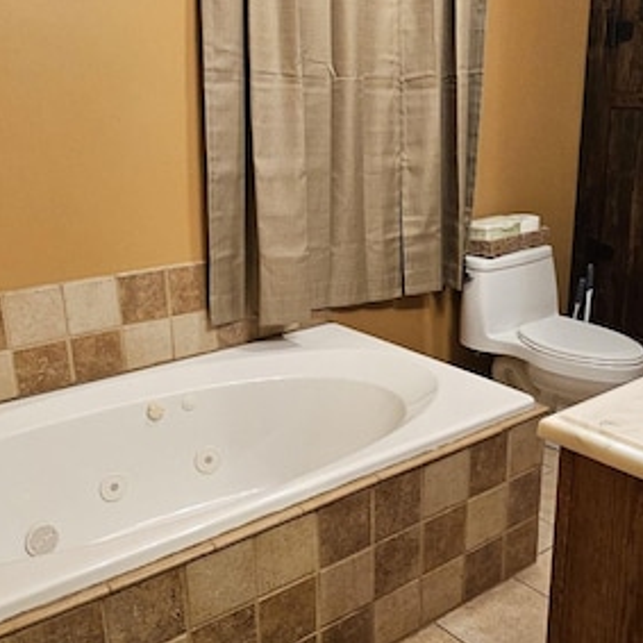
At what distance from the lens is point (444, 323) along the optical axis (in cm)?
293

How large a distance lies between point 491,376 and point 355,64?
4.35 ft

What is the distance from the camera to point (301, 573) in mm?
1656

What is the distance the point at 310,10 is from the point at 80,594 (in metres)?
1.65

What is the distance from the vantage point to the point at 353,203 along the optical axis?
8.11ft

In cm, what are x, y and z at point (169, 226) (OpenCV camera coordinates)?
(-42, -27, 224)

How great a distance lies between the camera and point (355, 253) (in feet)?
8.30

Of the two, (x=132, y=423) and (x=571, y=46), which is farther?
(x=571, y=46)

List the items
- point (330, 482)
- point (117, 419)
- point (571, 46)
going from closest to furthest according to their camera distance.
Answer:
point (330, 482) < point (117, 419) < point (571, 46)

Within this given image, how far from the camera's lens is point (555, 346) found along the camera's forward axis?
267cm

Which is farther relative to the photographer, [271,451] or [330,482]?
[271,451]

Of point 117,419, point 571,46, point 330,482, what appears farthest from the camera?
point 571,46

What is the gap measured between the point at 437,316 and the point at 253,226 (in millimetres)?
888

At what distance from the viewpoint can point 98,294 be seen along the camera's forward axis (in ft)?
7.09

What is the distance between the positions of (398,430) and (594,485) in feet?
3.39

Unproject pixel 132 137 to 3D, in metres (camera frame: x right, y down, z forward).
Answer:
(-0.50, -0.49, 2.14)

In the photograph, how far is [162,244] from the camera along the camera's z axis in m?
2.24

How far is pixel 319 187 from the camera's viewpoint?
239cm

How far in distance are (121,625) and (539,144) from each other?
238 centimetres

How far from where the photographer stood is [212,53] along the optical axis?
2.14 m

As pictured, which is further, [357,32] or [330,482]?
[357,32]

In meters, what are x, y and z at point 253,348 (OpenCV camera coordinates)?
(-0.20, 0.08, 2.41)

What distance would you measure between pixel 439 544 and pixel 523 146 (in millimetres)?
1701
